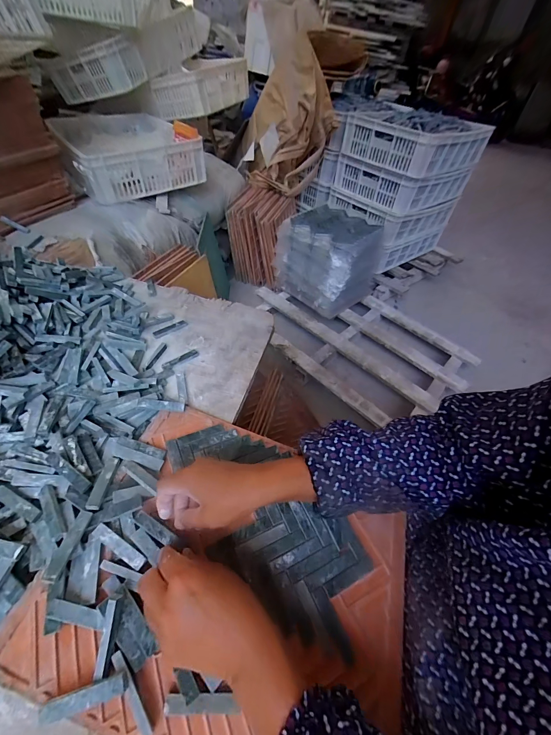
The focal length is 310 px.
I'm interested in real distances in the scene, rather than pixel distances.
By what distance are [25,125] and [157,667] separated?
110.3 centimetres

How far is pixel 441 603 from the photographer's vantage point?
294 millimetres

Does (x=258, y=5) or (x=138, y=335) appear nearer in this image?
(x=138, y=335)

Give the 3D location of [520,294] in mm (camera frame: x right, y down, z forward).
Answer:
(1373, -412, 1727)

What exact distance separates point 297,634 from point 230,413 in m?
0.265

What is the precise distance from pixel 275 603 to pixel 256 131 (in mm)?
2228

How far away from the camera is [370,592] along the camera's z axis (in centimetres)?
34.0

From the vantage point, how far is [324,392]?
97.5 centimetres

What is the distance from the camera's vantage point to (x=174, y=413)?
17.34 inches

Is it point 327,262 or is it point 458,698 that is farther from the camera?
point 327,262

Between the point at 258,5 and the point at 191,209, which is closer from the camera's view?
the point at 191,209

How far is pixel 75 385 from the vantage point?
1.477 ft

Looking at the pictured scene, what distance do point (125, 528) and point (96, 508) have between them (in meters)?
0.038

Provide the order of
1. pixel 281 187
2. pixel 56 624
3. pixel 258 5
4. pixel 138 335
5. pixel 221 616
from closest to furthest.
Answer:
pixel 221 616 < pixel 56 624 < pixel 138 335 < pixel 281 187 < pixel 258 5

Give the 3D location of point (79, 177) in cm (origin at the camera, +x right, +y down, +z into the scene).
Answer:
(-57.9, -56.3, 91.0)

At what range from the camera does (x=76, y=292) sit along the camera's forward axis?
561 millimetres

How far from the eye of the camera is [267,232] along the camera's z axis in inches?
53.43

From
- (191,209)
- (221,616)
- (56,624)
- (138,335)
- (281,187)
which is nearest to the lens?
(221,616)

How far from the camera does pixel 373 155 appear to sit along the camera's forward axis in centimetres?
136.6

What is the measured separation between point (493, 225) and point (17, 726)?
246.0cm

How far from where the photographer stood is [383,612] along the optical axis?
1.084 ft

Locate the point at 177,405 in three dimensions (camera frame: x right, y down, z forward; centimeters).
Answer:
(-13.9, 5.4, 43.5)

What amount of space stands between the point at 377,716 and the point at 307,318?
109.3 cm
